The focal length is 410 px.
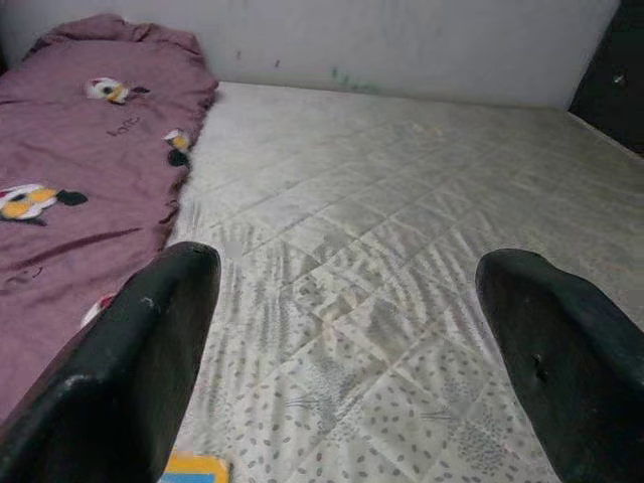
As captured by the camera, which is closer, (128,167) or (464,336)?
(464,336)

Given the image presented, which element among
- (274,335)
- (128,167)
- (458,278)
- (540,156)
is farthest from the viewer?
(540,156)

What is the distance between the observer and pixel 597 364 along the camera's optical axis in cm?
6.0

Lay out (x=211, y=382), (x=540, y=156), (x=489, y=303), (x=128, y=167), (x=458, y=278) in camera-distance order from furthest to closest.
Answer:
(x=540, y=156)
(x=128, y=167)
(x=458, y=278)
(x=211, y=382)
(x=489, y=303)

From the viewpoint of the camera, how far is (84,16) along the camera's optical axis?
43.04 inches

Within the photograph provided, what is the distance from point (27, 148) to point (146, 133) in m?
0.208

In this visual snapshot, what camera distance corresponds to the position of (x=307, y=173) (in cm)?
85.2

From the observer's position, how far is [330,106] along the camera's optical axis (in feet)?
3.862

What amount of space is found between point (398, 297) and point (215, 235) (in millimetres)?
304

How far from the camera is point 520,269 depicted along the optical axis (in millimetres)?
85

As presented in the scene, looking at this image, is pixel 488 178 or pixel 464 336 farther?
pixel 488 178

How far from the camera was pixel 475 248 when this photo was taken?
71.9 centimetres

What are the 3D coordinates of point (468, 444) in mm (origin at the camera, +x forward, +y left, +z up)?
(433, -152, -212)

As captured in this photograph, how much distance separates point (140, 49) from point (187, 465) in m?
1.055

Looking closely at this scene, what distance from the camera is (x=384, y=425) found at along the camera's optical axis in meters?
0.438

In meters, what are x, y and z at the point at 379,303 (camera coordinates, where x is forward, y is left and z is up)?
(0.582, -0.077, -0.083)

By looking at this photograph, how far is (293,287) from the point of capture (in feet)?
1.927

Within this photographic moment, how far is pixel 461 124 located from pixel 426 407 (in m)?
0.965

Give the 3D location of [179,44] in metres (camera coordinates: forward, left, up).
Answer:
(1.110, 0.401, 0.550)

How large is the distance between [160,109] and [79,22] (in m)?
0.408

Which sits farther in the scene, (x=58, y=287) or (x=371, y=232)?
(x=371, y=232)

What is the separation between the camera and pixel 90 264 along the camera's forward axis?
0.540m

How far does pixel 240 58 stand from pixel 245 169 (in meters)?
0.568
